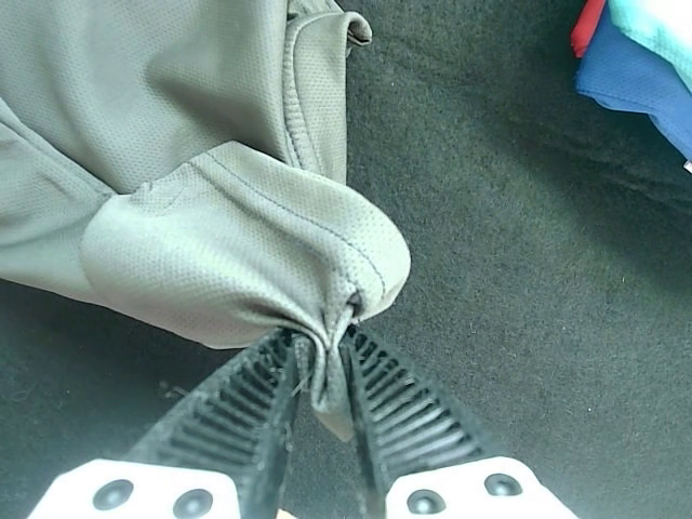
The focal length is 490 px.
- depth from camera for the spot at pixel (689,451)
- 9.8 inches
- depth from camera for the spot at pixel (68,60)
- 6.5 inches
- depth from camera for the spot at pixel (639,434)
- 9.7 inches
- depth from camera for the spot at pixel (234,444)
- 3.4 inches
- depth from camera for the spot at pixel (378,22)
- 8.6 inches
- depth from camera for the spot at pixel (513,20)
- 9.0 inches
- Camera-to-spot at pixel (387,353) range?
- 4.4 inches
